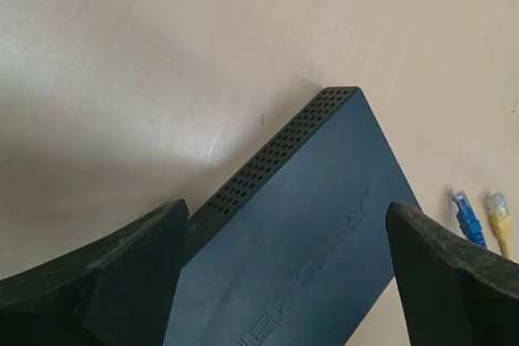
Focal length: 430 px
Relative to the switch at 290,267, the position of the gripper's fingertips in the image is higher.
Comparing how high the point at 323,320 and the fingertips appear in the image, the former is lower.
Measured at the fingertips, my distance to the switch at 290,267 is 49mm.
